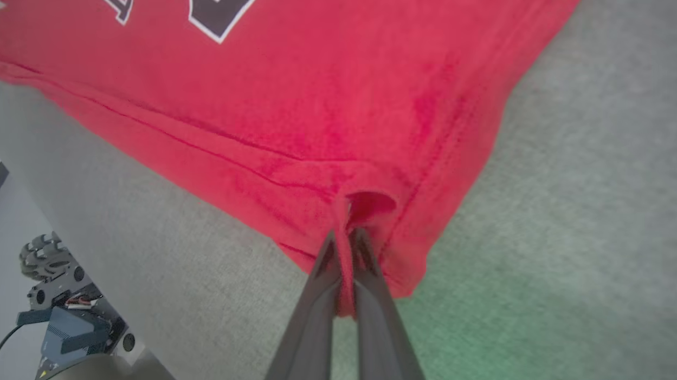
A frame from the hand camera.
<question>Depth estimate for point (616, 165), please. No need to be exact.</question>
<answer>102 millimeters</answer>
<question>Which has the larger depth value, point (226, 360) or point (470, 347)?</question>
<answer>point (226, 360)</answer>
<question>Say the depth of point (368, 172). No need to be exact.</question>
<answer>114 millimeters</answer>
<question>Compare the depth of point (606, 339) and point (215, 197); which is closer to the camera?</question>
<answer>point (606, 339)</answer>
<question>Quick one: depth of point (152, 313)? No need to be exact.</question>
<answer>149 millimeters</answer>
<question>Distance of point (616, 165) relative to point (368, 172)? No need to be exact.</question>
<answer>98 millimeters</answer>
